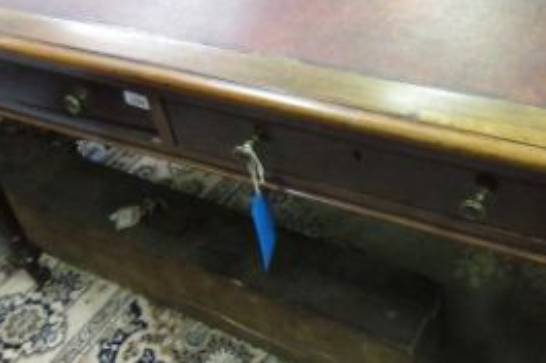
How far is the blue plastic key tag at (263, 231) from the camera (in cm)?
87.8
